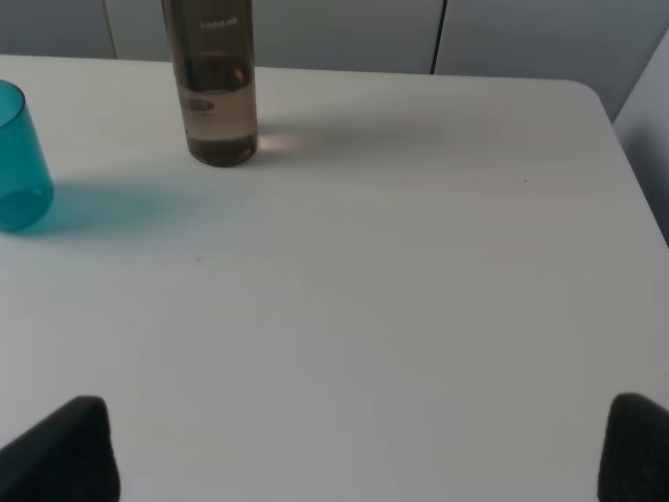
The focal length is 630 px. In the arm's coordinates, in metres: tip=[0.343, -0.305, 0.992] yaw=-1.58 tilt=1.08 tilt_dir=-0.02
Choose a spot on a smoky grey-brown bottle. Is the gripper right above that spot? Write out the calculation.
Smoky grey-brown bottle: at (213, 95)
Going straight down, the gripper lands: below the picture
Gap right in the picture ≈ -0.081 m
Gap up in the picture ≈ 0.367 m
Picture right, in the arm's axes = (cos(yaw), sin(yaw)) = (cos(-1.58), sin(-1.58)) = (-0.009, -1.000)
Picture up, in the arm's axes = (-sin(yaw), cos(yaw)) = (1.000, -0.009)
Move = gap right * picture right + gap up * picture up = -0.081 * (-0.009, -1.000) + 0.367 * (1.000, -0.009) = (0.368, 0.078) m
Target = tip + move = (0.343, -0.305) + (0.368, 0.078) = (0.711, -0.227) m
Length of the move = sqrt(0.368^2 + 0.078^2) = 0.376 m
Lined up (within 0.02 m)? 0.376 >= 0.02, so no
